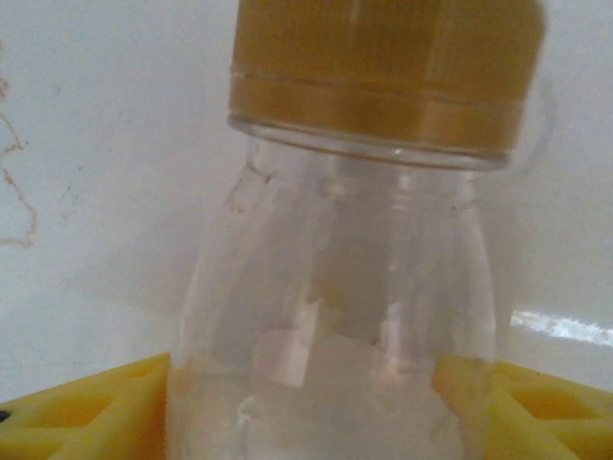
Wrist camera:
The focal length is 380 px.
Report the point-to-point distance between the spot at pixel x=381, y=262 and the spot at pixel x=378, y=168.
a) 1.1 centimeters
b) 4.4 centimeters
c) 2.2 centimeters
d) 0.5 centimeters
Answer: c) 2.2 centimeters
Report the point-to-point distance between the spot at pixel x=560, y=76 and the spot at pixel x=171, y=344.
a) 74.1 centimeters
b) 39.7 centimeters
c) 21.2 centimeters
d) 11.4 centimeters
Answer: d) 11.4 centimeters
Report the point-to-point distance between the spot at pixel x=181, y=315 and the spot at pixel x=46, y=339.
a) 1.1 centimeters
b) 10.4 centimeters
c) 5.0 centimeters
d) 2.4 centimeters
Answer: c) 5.0 centimeters
